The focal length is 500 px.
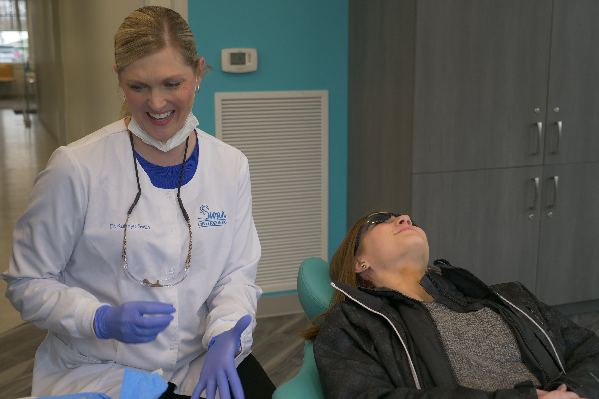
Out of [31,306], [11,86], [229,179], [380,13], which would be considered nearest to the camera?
[31,306]

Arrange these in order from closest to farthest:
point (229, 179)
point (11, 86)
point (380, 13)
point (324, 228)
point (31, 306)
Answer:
1. point (31, 306)
2. point (229, 179)
3. point (380, 13)
4. point (324, 228)
5. point (11, 86)

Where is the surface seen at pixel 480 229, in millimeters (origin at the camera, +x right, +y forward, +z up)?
(974, 2717, -160)

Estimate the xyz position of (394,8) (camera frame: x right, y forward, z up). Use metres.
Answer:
(0.48, 2.57, 0.98)

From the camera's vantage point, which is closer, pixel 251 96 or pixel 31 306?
pixel 31 306

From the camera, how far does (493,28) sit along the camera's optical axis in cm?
252

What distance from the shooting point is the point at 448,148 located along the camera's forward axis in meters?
2.57

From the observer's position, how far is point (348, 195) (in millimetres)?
3191

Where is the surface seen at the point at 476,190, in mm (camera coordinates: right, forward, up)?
(935, 2668, 47)

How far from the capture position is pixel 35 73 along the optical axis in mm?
11117

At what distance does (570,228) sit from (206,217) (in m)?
2.35

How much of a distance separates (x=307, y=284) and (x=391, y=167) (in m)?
1.22

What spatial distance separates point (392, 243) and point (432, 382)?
477 mm

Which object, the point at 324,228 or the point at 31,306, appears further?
the point at 324,228

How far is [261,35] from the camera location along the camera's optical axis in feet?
9.29

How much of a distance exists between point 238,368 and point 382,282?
54cm

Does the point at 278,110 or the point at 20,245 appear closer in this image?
the point at 20,245

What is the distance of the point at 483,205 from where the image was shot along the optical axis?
2697mm

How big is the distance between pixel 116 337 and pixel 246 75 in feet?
6.54

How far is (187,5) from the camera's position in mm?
2670

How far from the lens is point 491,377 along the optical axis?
133 centimetres

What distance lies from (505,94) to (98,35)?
2.41m

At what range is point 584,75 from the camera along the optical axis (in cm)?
274
